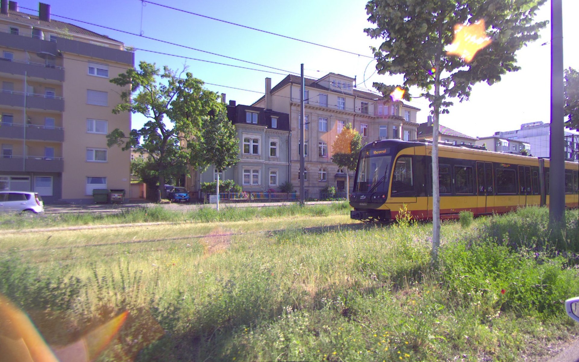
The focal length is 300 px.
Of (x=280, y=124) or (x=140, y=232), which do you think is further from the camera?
(x=280, y=124)

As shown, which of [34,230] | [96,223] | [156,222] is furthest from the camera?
[156,222]

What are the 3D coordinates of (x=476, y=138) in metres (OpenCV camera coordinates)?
(46.11, -10.76, 74.15)

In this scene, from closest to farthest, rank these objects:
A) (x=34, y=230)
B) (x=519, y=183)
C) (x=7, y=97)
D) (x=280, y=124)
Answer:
1. (x=34, y=230)
2. (x=519, y=183)
3. (x=7, y=97)
4. (x=280, y=124)

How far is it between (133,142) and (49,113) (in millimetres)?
10169

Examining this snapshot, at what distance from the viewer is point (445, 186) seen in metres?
13.0

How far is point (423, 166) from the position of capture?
15738 millimetres

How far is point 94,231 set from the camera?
880cm

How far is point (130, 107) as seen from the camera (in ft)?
94.1

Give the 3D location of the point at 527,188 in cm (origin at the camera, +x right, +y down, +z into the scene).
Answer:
(1349, 26, 1698)

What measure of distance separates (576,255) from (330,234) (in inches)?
198

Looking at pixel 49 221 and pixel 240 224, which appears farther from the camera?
pixel 49 221

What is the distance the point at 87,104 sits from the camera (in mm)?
29291

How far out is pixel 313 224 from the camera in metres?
11.6

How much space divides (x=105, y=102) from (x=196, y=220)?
24.7 m

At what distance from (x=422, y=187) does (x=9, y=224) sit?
51.2 feet

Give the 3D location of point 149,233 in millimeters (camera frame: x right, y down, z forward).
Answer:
(-4438, 1490, 9263)

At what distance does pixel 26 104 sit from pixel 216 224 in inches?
1107

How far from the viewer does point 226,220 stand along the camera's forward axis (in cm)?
1243

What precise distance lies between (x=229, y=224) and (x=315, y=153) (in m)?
35.4

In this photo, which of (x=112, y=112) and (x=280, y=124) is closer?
(x=112, y=112)

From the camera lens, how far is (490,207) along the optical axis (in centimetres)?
1458

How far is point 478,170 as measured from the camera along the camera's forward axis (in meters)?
14.3
